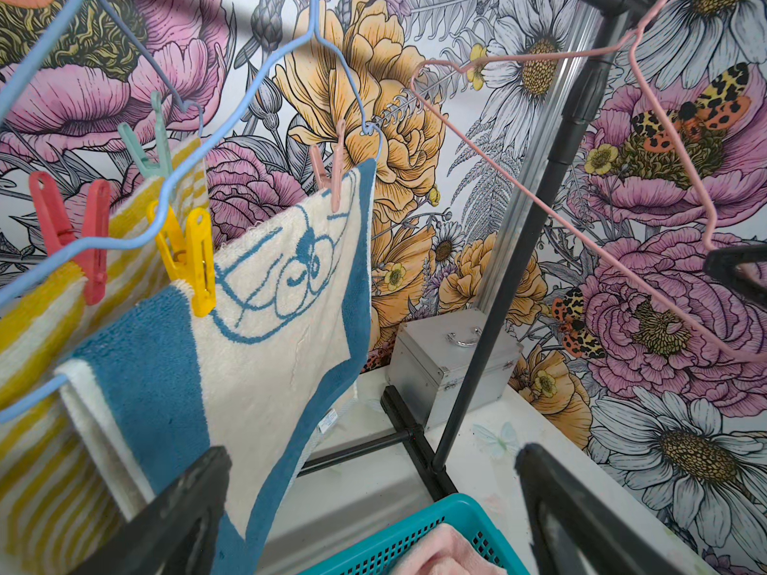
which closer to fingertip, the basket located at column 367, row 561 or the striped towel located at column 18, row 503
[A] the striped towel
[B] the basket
A
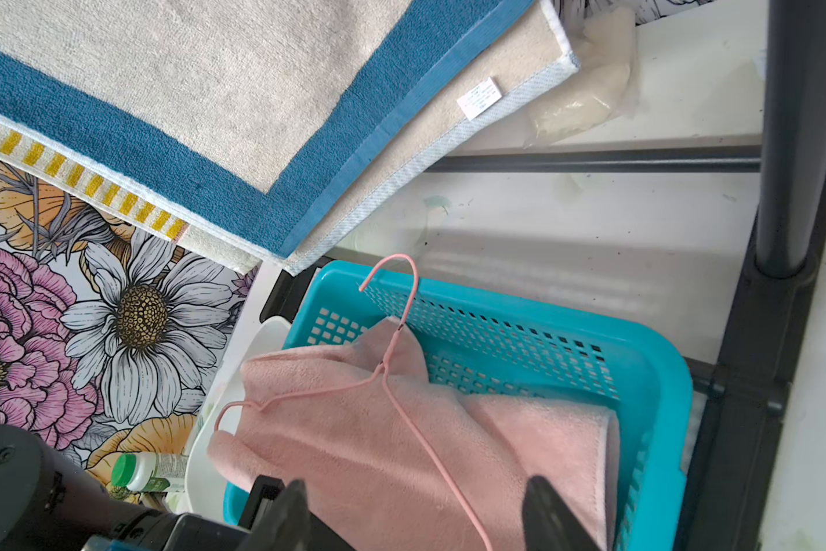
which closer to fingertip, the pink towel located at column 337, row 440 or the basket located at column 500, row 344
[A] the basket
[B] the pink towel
A
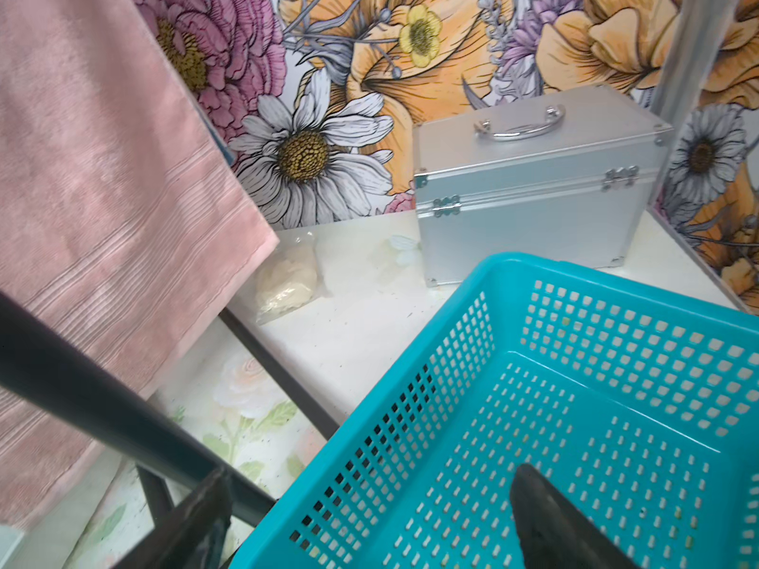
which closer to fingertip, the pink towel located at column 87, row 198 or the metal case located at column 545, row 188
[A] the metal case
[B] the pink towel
B
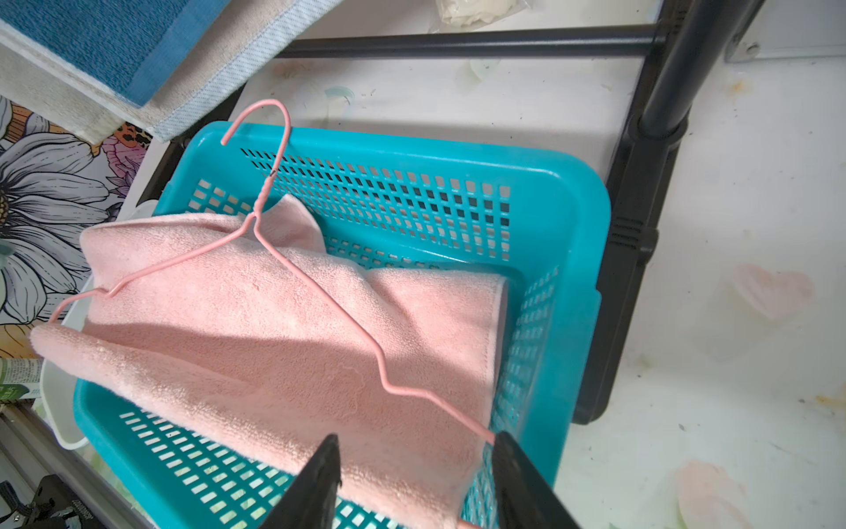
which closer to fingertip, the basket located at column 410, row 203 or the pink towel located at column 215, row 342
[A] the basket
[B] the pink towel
A
